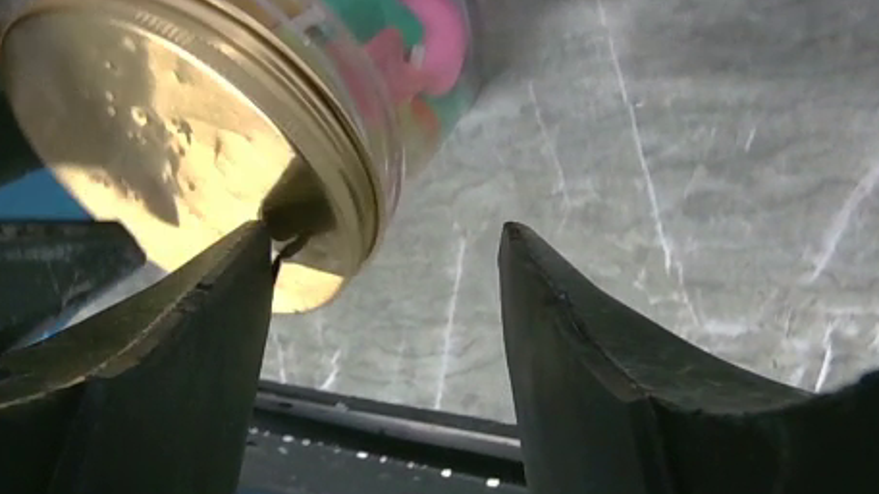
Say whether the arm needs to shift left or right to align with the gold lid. Left.
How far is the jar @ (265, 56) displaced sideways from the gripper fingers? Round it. 2 centimeters left.
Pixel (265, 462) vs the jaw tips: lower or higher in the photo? Lower.
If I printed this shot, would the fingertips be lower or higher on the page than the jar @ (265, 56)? Lower.
